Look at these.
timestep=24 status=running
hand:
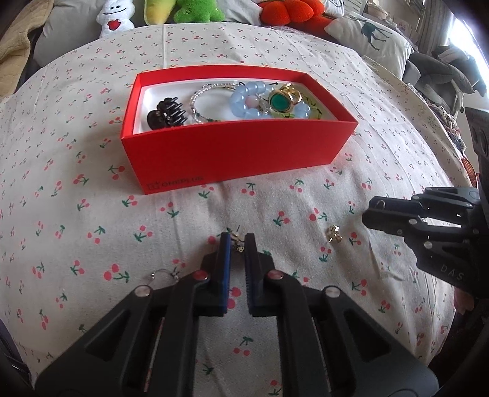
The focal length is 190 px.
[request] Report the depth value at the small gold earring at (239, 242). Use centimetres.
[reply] 12.3 cm
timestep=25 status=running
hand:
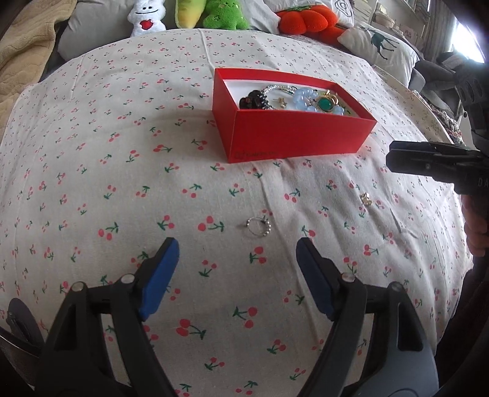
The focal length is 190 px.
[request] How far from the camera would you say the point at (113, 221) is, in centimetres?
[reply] 12.1 cm
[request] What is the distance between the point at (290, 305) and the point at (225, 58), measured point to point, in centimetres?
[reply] 39.9 cm
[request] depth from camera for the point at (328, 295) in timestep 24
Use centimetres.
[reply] 6.1 cm
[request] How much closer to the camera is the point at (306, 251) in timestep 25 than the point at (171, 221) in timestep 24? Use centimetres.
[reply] 2.3 cm
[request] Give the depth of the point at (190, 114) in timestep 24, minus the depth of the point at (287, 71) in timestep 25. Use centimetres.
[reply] -18.3 cm
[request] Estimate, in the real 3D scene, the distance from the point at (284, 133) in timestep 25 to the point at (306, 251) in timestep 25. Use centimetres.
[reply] 10.2 cm
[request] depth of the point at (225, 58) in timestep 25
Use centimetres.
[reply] 30.5 cm
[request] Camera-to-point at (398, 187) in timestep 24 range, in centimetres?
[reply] 17.0 cm
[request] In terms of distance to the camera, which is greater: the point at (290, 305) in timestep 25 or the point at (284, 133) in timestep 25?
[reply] the point at (284, 133) in timestep 25
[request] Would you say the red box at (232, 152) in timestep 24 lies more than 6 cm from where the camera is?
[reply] yes
